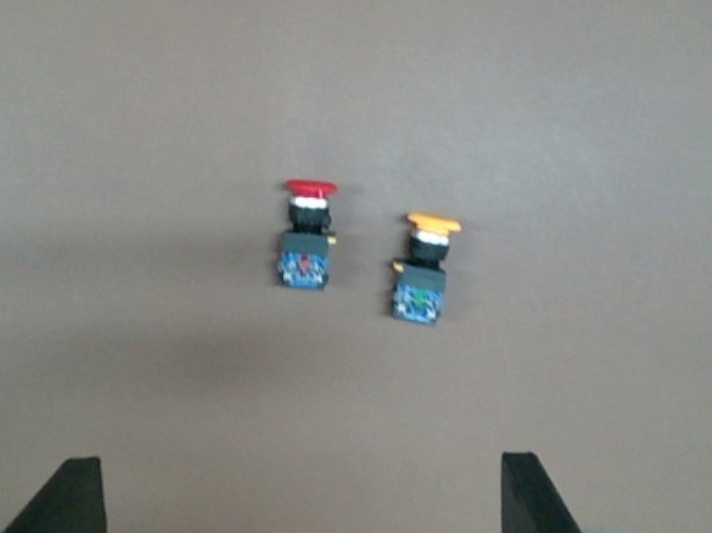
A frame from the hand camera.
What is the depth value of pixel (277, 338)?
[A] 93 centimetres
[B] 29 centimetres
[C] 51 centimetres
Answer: C
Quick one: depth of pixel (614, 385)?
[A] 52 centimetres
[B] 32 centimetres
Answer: A
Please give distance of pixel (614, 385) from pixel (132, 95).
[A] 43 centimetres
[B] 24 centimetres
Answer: A
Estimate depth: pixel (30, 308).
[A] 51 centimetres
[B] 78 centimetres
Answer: A
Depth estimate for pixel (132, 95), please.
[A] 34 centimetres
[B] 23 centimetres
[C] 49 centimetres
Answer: C
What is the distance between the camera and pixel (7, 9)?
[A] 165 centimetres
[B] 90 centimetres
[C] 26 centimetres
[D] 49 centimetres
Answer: D
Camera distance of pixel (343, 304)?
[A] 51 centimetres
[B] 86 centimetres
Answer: A
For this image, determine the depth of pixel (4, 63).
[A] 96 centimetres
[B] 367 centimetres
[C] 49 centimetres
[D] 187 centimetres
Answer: C
